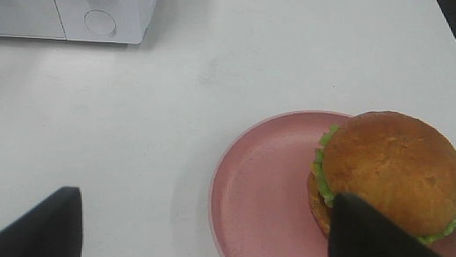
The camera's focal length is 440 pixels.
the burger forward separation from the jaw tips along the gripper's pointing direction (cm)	14.8
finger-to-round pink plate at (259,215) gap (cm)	27.1
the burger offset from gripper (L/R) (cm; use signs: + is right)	11.9
